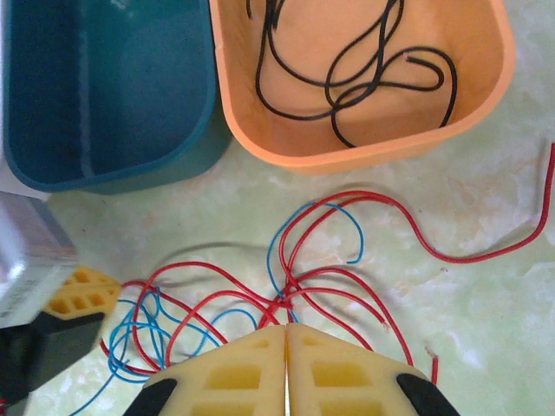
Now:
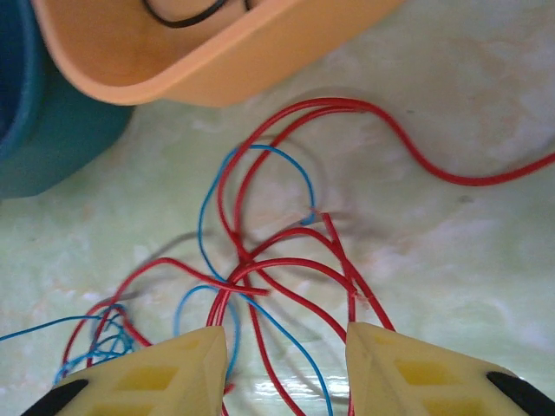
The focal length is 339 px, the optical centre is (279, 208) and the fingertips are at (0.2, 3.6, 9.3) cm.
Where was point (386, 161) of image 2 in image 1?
[401, 236]
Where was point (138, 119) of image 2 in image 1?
[223, 162]
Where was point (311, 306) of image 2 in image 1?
[338, 322]
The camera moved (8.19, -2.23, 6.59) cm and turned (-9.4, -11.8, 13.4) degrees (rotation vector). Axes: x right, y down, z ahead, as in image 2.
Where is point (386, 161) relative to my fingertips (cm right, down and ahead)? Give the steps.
Match in image 1: (401, 236)
Lens distortion: small
Corrected for the turn = (401, 236) rotated by (9.4, 11.8, -13.4) degrees = (485, 139)
Shift in x = 485 - 386 = 99 px
Pixels from centre = 485 - 279 = 206 px
Depth = (focal length * move right - pixels from centre * move ahead) / shift = (339 * 8.19 - 206 * 6.59) / 99 = (2776.41 - 1357.54) / 99 = 1418.87 / 99 = 14.3 cm
Right of the camera = (x - centre x) * depth / focal length = (386 - 279) * 14.3 / 339 = 4.5 cm
Down from the camera = (y - centre y) * depth / focal length = (161 - 208) * 14.3 / 339 = -2.0 cm
From the fingertips = (right, down, depth) - fingertips = (4.5, -2.0, 14.3) - (0.2, 3.6, 9.3) = (4.3, -5.6, 5.0) cm
Between the fingers? no
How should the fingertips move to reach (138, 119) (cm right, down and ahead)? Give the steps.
Match in image 1: (223, 162)
Lens distortion: small
Corrected for the turn = (223, 162) rotated by (9.4, 11.8, -13.4) degrees = (276, 112)
Shift in x = 276 - 138 = 138 px
Pixels from centre = 276 - 279 = -3 px
Depth = (focal length * move right - pixels from centre * move ahead) / shift = (339 * 8.19 - (-3) * 6.59) / 138 = (2776.41 - (-19.77)) / 138 = 2796.18 / 138 = 20.3 cm
Right of the camera ~ -8.6 cm
Down from the camera ~ -5.4 cm
From the fingertips = (right, down, depth) - fingertips = (-8.6, -5.4, 20.3) - (0.2, 3.6, 9.3) = (-8.8, -9.0, 11.0) cm
Between the fingers? no
